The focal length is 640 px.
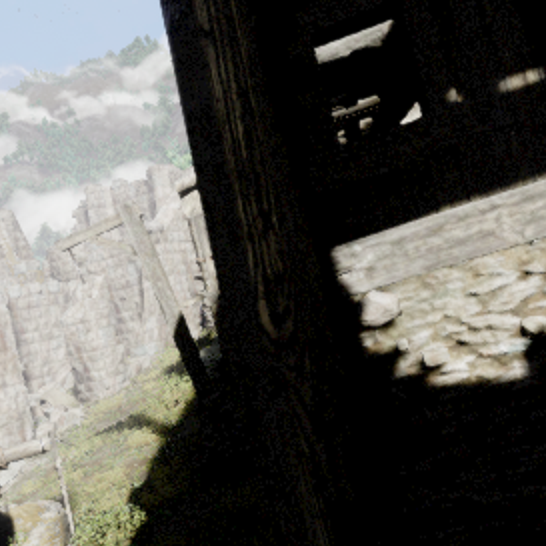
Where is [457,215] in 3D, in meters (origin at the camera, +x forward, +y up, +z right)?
(5.08, 0.42, 1.38)

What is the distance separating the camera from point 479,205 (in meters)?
5.06

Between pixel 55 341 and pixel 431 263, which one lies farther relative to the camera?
pixel 55 341

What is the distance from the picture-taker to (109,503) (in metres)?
11.0

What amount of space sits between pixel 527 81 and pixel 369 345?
2.30 m

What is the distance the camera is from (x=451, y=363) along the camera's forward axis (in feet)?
16.8

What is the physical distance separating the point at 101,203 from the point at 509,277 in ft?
116

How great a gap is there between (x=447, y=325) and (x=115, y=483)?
8790 millimetres

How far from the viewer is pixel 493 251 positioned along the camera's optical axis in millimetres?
5053

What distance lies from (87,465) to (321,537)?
12.6 metres

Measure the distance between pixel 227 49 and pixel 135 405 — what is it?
1634cm

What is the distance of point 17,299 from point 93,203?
13808 millimetres

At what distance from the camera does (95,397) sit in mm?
20869

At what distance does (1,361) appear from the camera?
17.0m

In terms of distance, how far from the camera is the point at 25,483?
1464 centimetres

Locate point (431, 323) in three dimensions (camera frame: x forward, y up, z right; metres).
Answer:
(5.13, -0.42, 1.22)

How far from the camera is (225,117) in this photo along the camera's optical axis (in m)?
3.03

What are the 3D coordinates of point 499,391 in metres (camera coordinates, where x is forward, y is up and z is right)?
(5.07, -0.94, 1.73)

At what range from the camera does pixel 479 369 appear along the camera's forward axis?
508 centimetres
